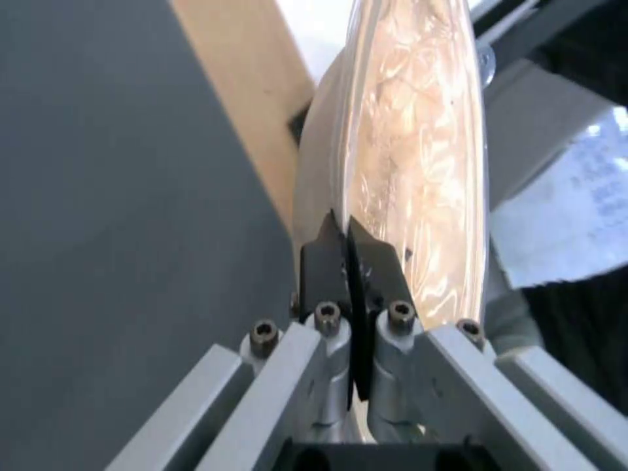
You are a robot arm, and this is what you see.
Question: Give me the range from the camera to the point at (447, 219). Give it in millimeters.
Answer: About 196 millimeters from the camera.

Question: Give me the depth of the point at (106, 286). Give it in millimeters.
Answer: Maybe 198 millimeters.

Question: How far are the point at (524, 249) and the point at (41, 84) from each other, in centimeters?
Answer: Around 281.4 centimeters, point to point.

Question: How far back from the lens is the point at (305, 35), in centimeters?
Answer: About 55.1 centimeters from the camera.

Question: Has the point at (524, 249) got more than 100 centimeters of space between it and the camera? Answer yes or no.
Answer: Yes

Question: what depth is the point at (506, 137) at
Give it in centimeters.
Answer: 144.5 centimeters, roughly.

